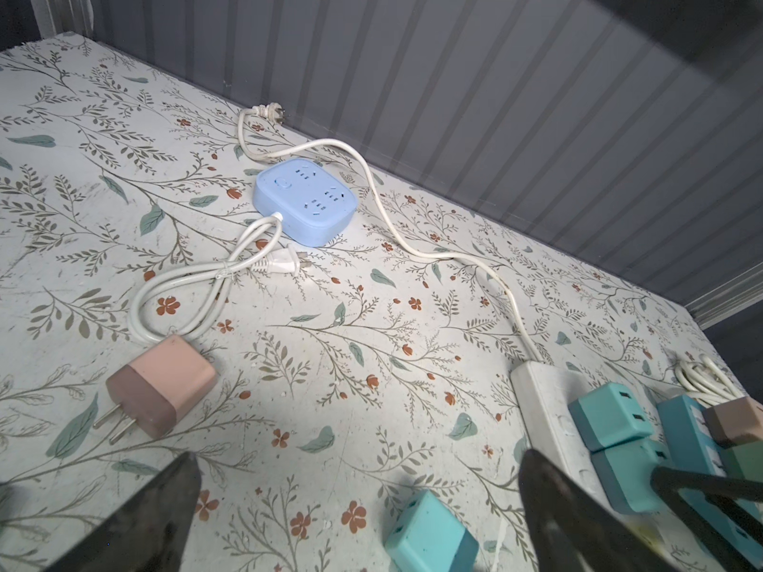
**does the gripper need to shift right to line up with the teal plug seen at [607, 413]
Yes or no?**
yes

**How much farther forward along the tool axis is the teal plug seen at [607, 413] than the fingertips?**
About 13.3 cm.

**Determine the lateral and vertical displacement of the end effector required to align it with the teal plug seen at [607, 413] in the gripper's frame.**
21.2 cm to the right, 12.3 cm down.

